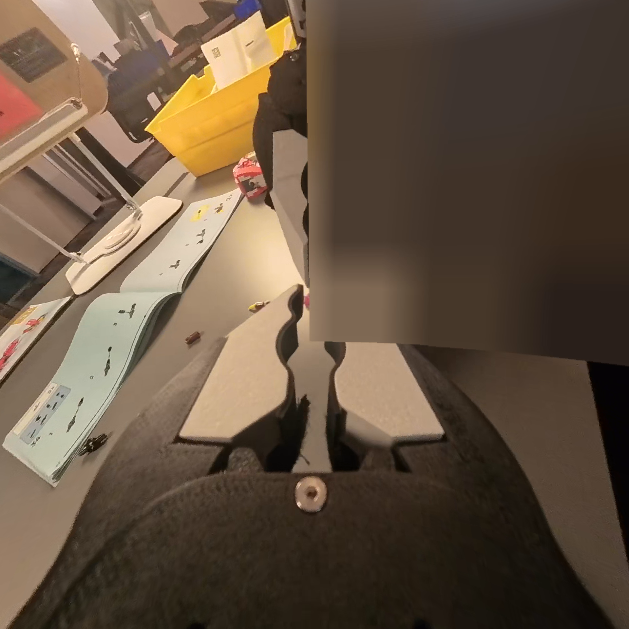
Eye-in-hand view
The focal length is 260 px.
Camera distance of the surface at 280,361? Use millimetres.
Its depth is about 85 mm.
The surface at 128,432 is how far from the camera? Use millimetres.
Roughly 65 mm.
how far away is the surface at 57,174 from the camera in this shot
Use millimetres.
3133 mm from the camera.
Give me the depth of the surface at 416,528. Use millimetres.
Close to 46 mm.
